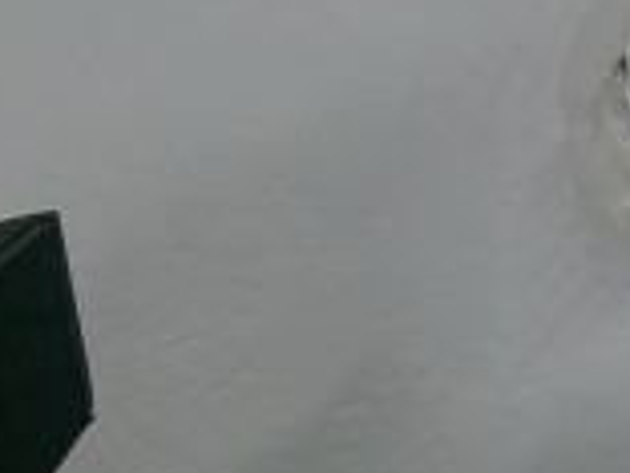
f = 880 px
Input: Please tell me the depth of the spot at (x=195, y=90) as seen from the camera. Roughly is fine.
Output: 7 in.
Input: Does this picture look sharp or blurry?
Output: Rather blurry.
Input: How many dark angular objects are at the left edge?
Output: One.
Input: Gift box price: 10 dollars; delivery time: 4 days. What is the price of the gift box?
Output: 10 dollars.
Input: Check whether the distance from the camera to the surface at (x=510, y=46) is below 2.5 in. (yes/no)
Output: No.
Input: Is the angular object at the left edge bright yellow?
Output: No, it's very dark, almost black.
